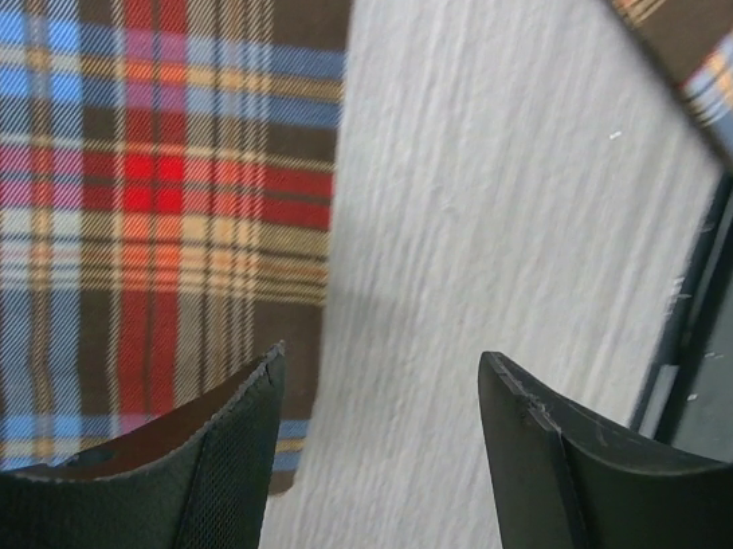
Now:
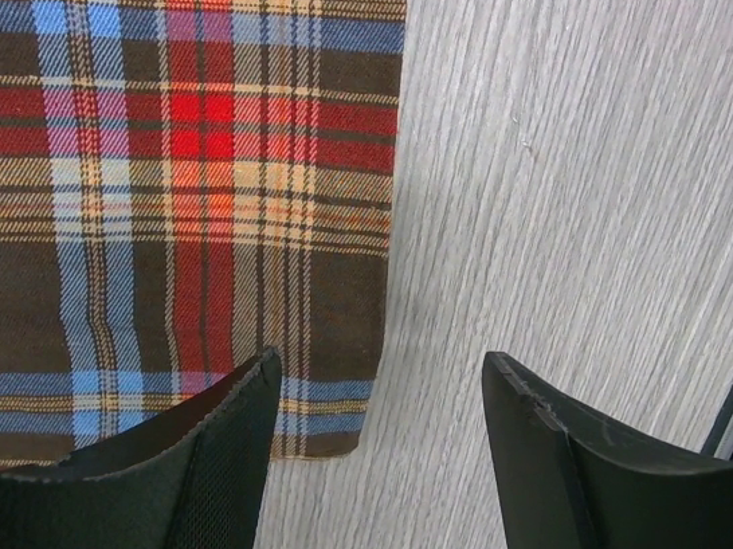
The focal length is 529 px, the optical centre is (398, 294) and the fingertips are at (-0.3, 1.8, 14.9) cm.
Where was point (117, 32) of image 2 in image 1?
[77, 98]
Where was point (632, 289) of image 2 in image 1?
[542, 333]
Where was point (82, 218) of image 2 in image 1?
[30, 265]
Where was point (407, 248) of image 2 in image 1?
[342, 298]
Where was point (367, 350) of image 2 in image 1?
[304, 391]
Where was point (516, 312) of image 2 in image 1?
[441, 354]
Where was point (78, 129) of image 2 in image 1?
[32, 183]
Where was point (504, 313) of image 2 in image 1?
[430, 355]
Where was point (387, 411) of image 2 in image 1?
[321, 451]
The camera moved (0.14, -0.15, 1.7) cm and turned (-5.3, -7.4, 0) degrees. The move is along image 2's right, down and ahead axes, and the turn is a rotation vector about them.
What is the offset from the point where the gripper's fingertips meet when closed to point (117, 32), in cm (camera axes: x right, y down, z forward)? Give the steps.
Match in image 1: (77, 98)
Lens distortion: small
Without the rotation = (77, 98) rotated by (5.3, 7.4, 0) degrees = (154, 56)
Disparity in x = 154 - 117 = 37 px
Pixels from centre = 154 - 398 = -244 px
Depth = (focal length · move right - pixels from centre · move ahead) / disparity = (529 · 0.14 - (-244) · 1.7) / 37 = (74.06 - (-414.8)) / 37 = 488.86 / 37 = 13.2 cm
Right of the camera = (x - centre x) · depth / focal length = (117 - 398) · 13.2 / 529 = -7.0 cm
Down from the camera = (y - centre y) · depth / focal length = (32 - 294) · 13.2 / 529 = -6.5 cm
Offset = (right, down, depth) - fingertips = (-7.0, -6.5, 13.2) - (-0.3, 1.8, 14.9) = (-6.7, -8.3, -1.7) cm
Between the fingers? no
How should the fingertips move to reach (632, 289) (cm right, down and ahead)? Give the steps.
Match in image 1: (542, 333)
Lens distortion: small, but the shift is too small to rely on once the turn is undone
Depth by eye ≈ 18.9 cm
Right of the camera = (x - centre x) · depth / focal length = (632 - 398) · 18.9 / 529 = 8.4 cm
Down from the camera = (y - centre y) · depth / focal length = (289 - 294) · 18.9 / 529 = -0.2 cm
Offset = (right, down, depth) - fingertips = (8.4, -0.2, 18.9) - (-0.3, 1.8, 14.9) = (8.7, -2.0, 4.0) cm
Between the fingers? no
